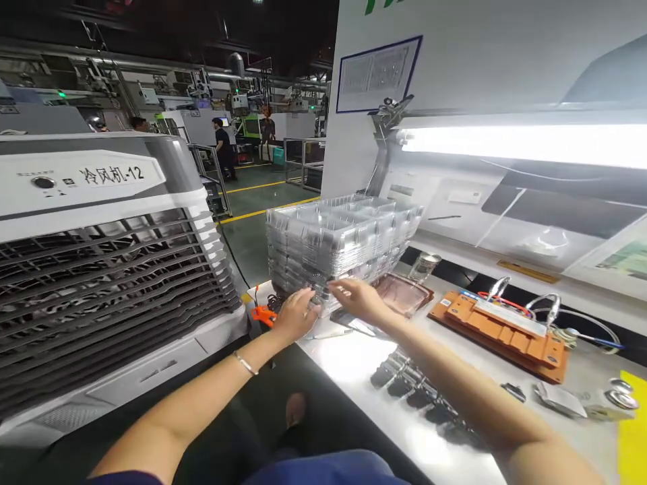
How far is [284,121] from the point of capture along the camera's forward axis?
5520 mm

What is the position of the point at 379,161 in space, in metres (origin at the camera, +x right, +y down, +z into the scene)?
(0.223, -0.444, 0.905)

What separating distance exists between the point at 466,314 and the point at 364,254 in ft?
1.56

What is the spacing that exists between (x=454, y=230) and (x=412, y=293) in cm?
35.3

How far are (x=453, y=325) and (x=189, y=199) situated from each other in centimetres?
95.8

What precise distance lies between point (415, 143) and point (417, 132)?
0.04 metres

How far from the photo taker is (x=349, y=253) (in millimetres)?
569

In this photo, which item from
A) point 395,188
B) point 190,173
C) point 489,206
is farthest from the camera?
point 395,188

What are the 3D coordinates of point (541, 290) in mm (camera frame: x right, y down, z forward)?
(753, 222, 861)

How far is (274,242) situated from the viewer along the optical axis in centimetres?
71.6

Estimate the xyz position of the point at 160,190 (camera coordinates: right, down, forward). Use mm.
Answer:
(-333, -140, 389)

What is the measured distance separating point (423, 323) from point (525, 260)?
0.43 m

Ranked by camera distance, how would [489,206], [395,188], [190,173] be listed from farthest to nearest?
[395,188] → [489,206] → [190,173]

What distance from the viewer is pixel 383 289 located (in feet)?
3.08

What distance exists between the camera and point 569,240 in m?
0.68

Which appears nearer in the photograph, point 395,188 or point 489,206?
point 489,206

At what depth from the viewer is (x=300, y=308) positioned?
0.43m

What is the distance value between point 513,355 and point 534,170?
712 mm

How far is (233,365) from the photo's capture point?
0.33 metres

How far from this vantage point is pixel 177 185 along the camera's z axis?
0.40m

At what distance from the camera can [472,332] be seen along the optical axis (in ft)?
2.54

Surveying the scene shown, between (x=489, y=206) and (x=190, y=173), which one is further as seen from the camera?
(x=489, y=206)
